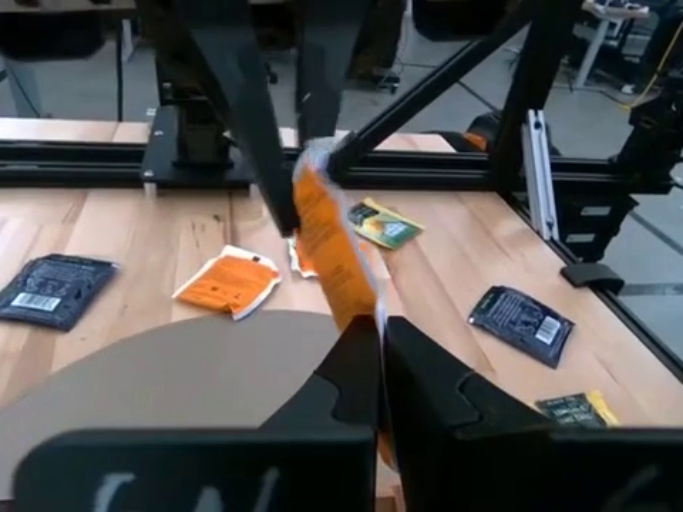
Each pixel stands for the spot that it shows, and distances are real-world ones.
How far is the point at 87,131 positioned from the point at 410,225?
40.5cm

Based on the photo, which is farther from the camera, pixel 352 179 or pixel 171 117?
pixel 171 117

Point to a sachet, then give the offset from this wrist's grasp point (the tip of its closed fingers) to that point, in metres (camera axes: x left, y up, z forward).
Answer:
(333, 248), offset (0.012, 0.022, 0.006)

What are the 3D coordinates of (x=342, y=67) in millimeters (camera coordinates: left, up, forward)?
(0, 54, 132)

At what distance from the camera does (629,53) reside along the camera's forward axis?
13.656 feet

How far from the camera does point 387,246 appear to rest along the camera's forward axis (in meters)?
0.45

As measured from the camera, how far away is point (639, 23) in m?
4.10

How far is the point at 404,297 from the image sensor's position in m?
0.40

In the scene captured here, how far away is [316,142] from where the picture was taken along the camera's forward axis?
0.423 ft

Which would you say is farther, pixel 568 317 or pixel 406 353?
pixel 568 317

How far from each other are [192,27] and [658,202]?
3.27 metres

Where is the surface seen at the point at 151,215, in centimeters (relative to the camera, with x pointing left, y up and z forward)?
(18.5, 3.9, 44.7)

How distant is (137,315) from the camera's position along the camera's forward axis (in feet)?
1.11

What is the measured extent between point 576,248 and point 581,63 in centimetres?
435.9

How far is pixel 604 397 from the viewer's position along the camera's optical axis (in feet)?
1.09

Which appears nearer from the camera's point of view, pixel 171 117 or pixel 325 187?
pixel 325 187

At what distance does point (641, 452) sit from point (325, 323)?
1.066 feet

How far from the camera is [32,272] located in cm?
35.3
